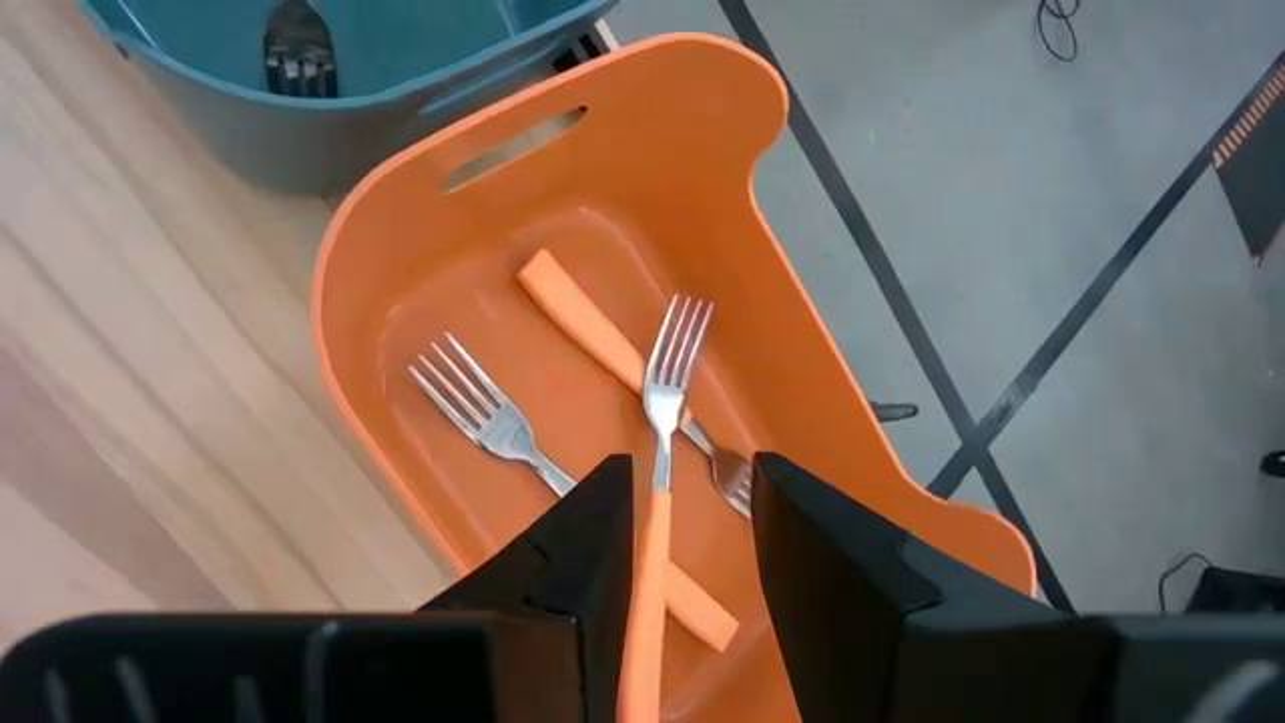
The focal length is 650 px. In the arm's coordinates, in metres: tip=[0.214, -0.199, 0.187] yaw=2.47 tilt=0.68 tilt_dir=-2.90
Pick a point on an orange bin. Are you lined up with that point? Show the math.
Orange bin: pixel (563, 382)
Going straight down, the gripper lands at: (463, 472)
Offset right in the picture ≈ 0.043 m
Offset up in the picture ≈ 0.042 m
Picture right, in the arm's axes = (cos(yaw), sin(yaw)) = (cos(2.47), sin(2.47)) = (-0.783, 0.622)
Picture up, in the arm's axes = (-sin(yaw), cos(yaw)) = (-0.622, -0.783)
Move = offset right × picture right + offset up × picture up = 0.043 × (-0.783, 0.622) + 0.042 × (-0.622, -0.783) = (-0.060, -0.006) m
New position = tip + move = (0.214, -0.199) + (-0.060, -0.006) = (0.154, -0.205) m
Distance to move = √((-0.060)² + (-0.006)²) = 0.060 m
Lined up (within 0.02 m)? 0.060 ≥ 0.02, so no
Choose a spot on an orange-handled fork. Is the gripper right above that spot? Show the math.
Orange-handled fork: pixel (661, 472)
Going straight down, the gripper lands at: (463, 472)
Offset right in the picture ≈ 0.092 m
Offset up in the picture ≈ 0.000 m
Picture right, in the arm's axes = (cos(yaw), sin(yaw)) = (cos(2.47), sin(2.47)) = (-0.783, 0.622)
Picture up, in the arm's axes = (-sin(yaw), cos(yaw)) = (-0.622, -0.783)
Move = offset right × picture right + offset up × picture up = 0.092 × (-0.783, 0.622) + 0.000 × (-0.622, -0.783) = (-0.072, 0.057) m
New position = tip + move = (0.214, -0.199) + (-0.072, 0.057) = (0.142, -0.142) m
Distance to move = √((-0.072)² + 0.057²) = 0.092 m
Lined up (within 0.02 m)? 0.092 ≥ 0.02, so no
